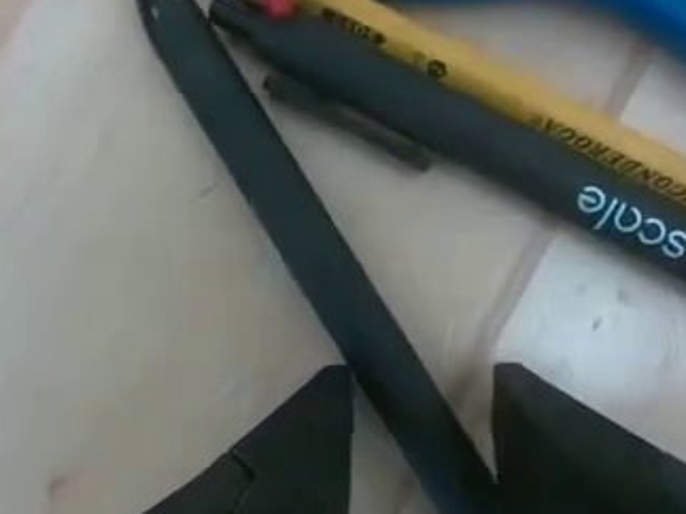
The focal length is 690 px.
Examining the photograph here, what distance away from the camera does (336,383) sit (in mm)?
96

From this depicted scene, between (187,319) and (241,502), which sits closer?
(241,502)

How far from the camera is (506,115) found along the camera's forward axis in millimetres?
97

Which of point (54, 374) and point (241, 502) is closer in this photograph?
point (241, 502)

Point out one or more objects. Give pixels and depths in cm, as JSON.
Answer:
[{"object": "thin black pencil", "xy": [289, 238], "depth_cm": 9.5}, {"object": "yellow pencil", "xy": [525, 103], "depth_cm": 9.6}, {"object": "black pen", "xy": [631, 238], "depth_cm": 9.5}]

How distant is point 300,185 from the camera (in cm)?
9.6

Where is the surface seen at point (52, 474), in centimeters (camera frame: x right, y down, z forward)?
(-4.1, 3.1, 9.8)

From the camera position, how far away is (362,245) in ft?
0.326

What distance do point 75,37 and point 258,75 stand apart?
2.7 centimetres

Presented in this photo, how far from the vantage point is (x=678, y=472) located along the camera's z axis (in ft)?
0.228

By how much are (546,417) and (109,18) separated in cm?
8.2

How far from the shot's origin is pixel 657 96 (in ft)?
0.325

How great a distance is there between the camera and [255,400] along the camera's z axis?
98mm

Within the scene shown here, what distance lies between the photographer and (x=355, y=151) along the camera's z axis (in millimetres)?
100

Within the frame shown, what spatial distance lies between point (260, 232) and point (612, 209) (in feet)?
0.162

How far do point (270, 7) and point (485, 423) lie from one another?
0.216 feet

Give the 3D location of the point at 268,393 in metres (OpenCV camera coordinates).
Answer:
(-0.011, 0.020, 0.098)
